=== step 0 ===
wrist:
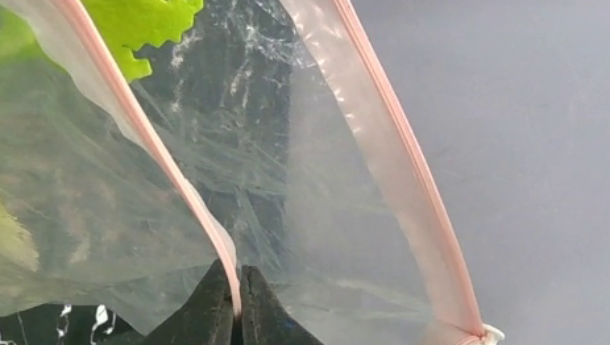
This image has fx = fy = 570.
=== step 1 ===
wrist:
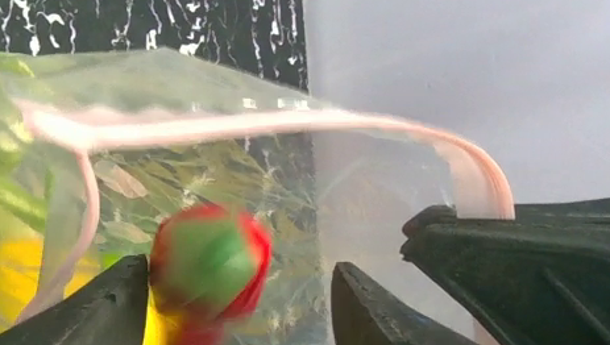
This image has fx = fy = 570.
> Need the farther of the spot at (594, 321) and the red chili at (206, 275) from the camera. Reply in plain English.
Depth comparison of the spot at (594, 321) and the red chili at (206, 275): the farther is the spot at (594, 321).
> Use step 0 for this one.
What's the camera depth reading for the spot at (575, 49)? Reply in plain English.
In camera coordinates, the spot at (575, 49) has a depth of 68 centimetres.
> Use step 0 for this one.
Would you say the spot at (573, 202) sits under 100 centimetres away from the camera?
Yes
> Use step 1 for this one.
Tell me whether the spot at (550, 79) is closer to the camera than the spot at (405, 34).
Yes
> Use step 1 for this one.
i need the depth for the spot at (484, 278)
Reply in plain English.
The estimated depth of the spot at (484, 278) from the camera is 16 centimetres.
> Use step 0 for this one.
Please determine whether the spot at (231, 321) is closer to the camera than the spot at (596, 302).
Yes
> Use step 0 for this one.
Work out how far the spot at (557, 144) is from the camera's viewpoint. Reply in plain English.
Seen from the camera, the spot at (557, 144) lies at a depth of 69 centimetres.
